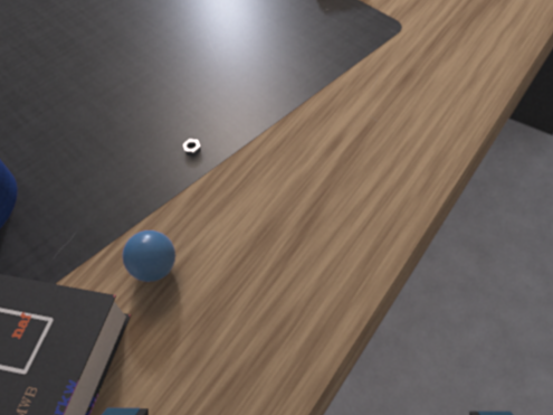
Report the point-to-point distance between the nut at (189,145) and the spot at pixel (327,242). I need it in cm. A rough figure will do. About 11 cm apart.
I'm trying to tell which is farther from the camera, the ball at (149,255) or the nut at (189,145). The nut is the farther one.
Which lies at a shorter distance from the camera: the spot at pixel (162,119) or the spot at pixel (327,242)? The nearer one is the spot at pixel (327,242).
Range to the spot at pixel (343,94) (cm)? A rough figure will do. Its depth is about 36 cm.
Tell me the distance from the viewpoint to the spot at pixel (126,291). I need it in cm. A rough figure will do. Estimated at 29 cm.
